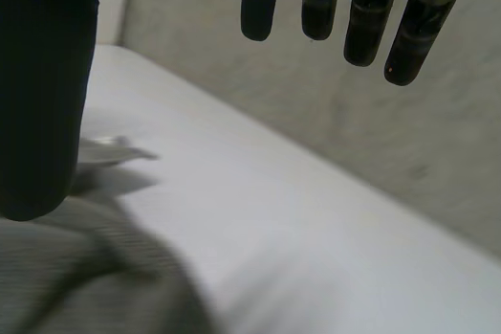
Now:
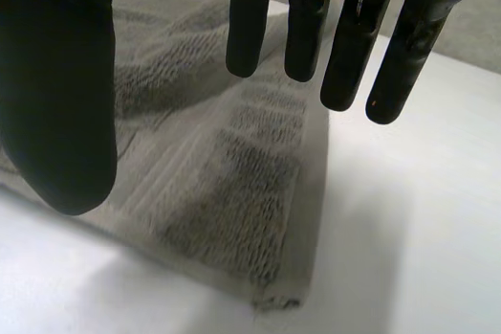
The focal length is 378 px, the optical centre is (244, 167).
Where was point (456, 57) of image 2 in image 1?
[468, 241]
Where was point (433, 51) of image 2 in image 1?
[449, 231]
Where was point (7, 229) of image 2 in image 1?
out of view
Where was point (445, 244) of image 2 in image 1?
out of view
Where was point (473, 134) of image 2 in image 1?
out of view
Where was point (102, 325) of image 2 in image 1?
out of view
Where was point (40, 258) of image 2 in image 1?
out of view
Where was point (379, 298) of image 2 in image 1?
out of view
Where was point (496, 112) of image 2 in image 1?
out of view
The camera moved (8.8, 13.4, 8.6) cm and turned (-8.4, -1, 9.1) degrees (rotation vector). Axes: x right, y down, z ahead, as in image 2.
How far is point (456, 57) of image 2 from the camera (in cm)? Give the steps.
In image 1: (468, 241)
Lens distortion: small
Corrected for the turn = (468, 241) rotated by (8.4, 1, -9.1) degrees = (479, 149)
Shift in y = 149 - 57 = 92 px
Pixels from centre = 149 - 167 = -18 px
Depth = (focal length * move down - pixels from centre * move ahead) / shift = (378 * 13.4 - (-18) * 8.6) / 92 = (5065.2 - (-154.8)) / 92 = 5220 / 92 = 56.7 cm
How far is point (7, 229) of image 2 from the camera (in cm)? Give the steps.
In image 1: out of view, so can't triangulate
Depth ~ 14.2 cm
